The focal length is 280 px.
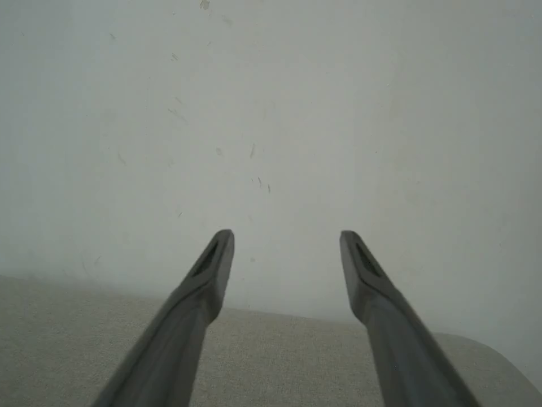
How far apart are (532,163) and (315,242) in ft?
1.359

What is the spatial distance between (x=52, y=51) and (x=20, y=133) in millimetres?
183

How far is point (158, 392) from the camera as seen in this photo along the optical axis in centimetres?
5.4

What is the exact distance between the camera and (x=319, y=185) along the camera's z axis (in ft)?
1.695

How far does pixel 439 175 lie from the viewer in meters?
0.481

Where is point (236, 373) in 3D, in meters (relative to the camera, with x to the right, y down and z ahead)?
(-0.042, 0.205, 0.337)

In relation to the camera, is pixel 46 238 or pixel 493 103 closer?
pixel 493 103

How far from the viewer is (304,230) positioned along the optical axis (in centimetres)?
54.7

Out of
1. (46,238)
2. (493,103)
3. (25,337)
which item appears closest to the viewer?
(25,337)

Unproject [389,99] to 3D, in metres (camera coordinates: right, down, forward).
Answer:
(0.202, -0.179, 0.464)

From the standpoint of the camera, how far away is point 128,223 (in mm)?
604

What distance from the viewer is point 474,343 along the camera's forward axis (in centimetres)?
45.6

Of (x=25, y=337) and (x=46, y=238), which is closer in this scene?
(x=25, y=337)

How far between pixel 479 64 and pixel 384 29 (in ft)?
0.549

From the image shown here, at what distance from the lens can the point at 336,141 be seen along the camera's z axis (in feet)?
1.615

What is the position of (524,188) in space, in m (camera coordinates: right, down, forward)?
(0.454, -0.027, 0.462)

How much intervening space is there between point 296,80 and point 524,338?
0.689 metres

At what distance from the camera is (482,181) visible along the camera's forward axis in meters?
0.471

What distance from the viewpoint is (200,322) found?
7.4 cm

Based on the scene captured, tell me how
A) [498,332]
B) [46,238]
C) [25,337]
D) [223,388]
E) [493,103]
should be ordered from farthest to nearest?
[46,238] > [498,332] > [493,103] > [25,337] > [223,388]

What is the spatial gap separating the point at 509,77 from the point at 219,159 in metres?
0.520

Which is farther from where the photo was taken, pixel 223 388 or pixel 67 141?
pixel 67 141

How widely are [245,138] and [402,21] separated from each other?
12.83 inches
